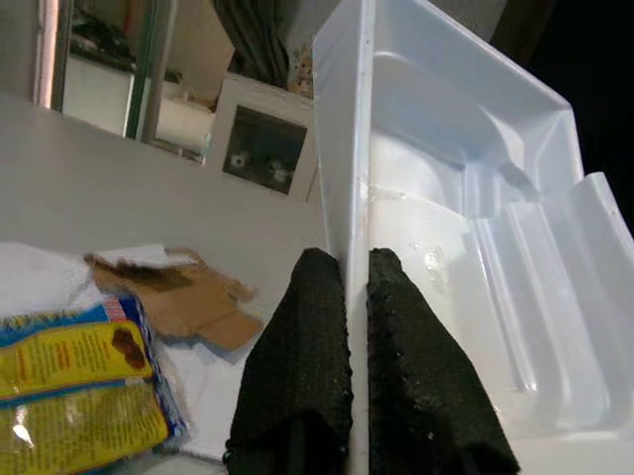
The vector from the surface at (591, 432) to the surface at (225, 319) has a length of 21.7cm.
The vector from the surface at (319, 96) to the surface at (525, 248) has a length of 10.2cm.
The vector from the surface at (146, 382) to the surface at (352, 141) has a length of 17.7cm.
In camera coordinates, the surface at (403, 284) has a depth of 7.5cm.
